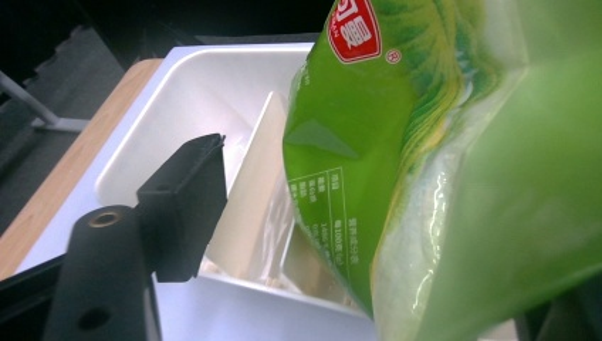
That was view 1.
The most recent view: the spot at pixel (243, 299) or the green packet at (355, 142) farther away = spot at pixel (243, 299)
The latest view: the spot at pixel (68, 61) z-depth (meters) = 1.867
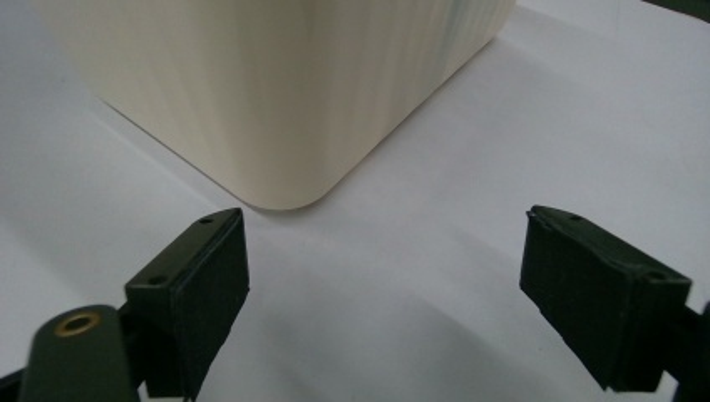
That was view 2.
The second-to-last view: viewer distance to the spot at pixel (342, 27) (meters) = 0.114
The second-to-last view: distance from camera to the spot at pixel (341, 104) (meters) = 0.126
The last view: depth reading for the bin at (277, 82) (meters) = 0.086
